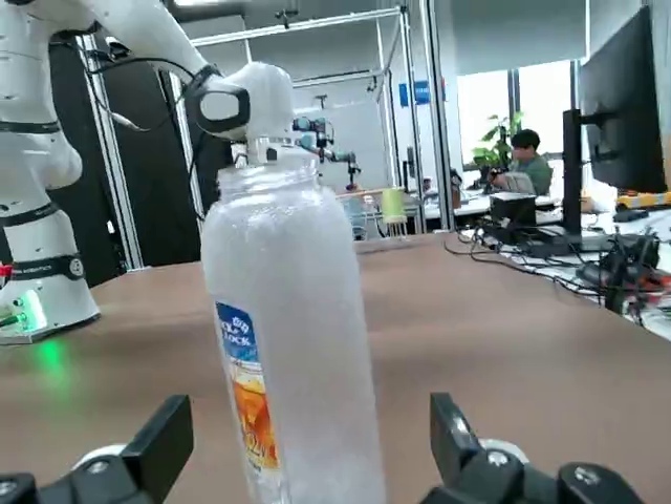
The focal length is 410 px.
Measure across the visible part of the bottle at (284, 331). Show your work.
Real size ~ 8.2 cm
Opposite edges: (219, 342), (363, 319)
Apparent size = sqrt((363 - 219)**2 + (342 - 319)**2) = 146 px
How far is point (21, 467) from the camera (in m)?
0.391
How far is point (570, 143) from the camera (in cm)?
95.6
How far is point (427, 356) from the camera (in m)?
0.515
